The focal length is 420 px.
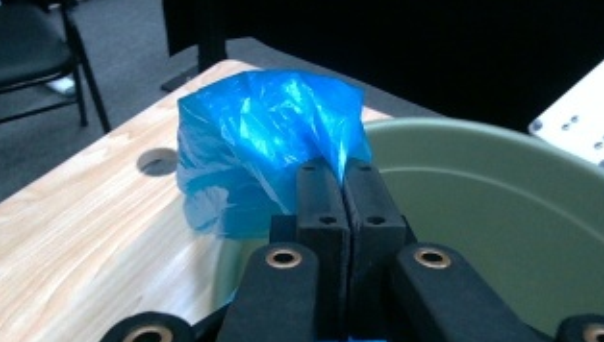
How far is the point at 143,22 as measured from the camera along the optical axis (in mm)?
2072

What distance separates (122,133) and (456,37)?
93.4 cm

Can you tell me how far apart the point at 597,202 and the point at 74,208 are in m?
0.429

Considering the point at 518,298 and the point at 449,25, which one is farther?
the point at 449,25

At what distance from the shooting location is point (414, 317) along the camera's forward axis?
6.5cm

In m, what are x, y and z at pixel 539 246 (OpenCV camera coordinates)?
(0.136, 0.044, 0.240)

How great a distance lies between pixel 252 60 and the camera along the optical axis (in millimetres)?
1725

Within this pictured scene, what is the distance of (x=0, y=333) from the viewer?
31.4 centimetres

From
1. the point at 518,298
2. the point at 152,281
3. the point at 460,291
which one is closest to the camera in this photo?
the point at 460,291

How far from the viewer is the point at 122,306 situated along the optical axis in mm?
341

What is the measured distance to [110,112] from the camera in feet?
4.959

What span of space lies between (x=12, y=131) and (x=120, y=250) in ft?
4.308

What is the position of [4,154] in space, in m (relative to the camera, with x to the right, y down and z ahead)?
(-0.952, -0.052, 1.303)

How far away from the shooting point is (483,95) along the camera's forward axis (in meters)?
1.159

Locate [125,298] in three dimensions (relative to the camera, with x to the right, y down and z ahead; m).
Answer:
(-0.149, 0.108, 0.346)

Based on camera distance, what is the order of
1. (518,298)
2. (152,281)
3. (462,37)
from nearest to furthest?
(518,298) → (152,281) → (462,37)

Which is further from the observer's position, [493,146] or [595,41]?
[595,41]

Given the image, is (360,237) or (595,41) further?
(595,41)

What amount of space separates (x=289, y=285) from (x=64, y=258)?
0.376 m

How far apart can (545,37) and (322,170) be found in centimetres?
110.4

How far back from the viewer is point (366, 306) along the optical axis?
84 mm

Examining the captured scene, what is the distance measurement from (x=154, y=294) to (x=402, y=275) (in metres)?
0.328

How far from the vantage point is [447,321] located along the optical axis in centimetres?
5.8
